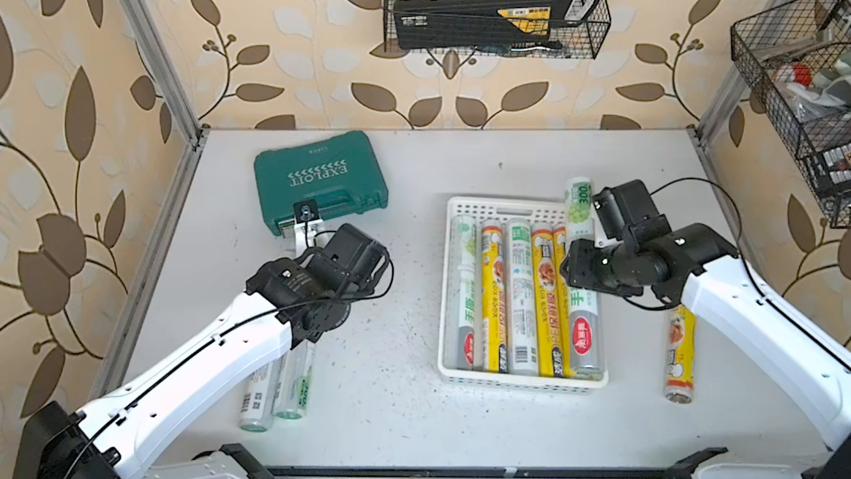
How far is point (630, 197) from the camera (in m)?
0.64
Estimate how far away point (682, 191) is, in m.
0.73
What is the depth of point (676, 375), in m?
0.85
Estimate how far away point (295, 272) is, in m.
0.56
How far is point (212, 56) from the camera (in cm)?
110.6
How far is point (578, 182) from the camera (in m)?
0.88
